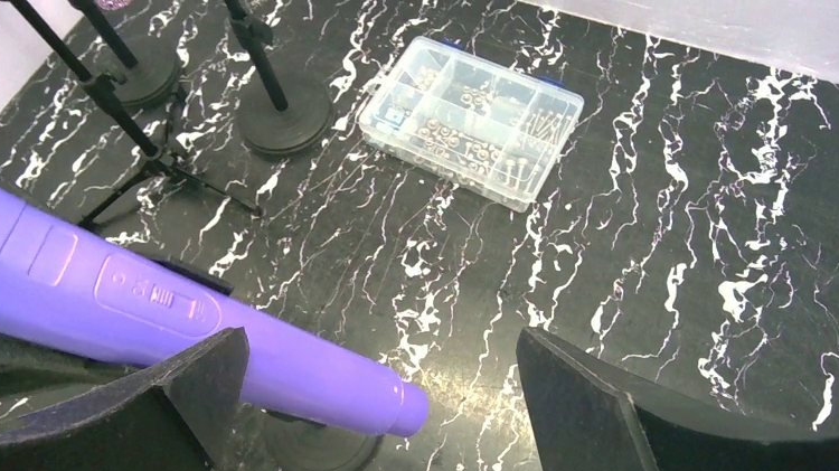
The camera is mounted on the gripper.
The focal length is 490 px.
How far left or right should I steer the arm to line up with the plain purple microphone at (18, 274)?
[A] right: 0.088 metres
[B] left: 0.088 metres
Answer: B
